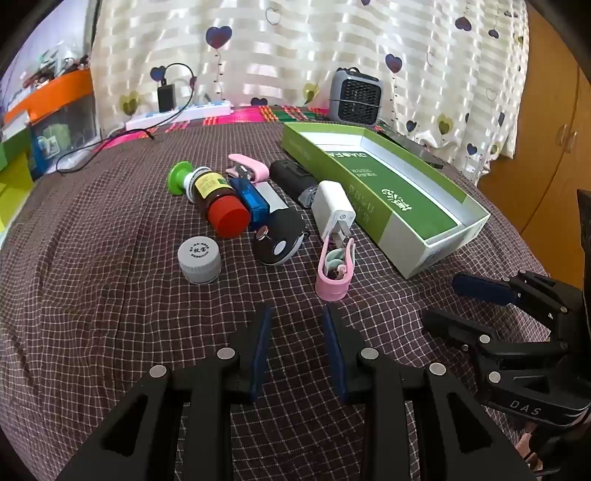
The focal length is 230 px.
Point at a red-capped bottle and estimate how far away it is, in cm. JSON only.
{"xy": [221, 207], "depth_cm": 15.0}
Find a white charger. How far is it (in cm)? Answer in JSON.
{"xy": [332, 207], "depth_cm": 15.7}
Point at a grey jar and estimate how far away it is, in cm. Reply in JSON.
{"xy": [199, 261], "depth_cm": 12.7}
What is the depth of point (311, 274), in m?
0.152
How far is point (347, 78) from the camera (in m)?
0.356
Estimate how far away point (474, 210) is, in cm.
19.8
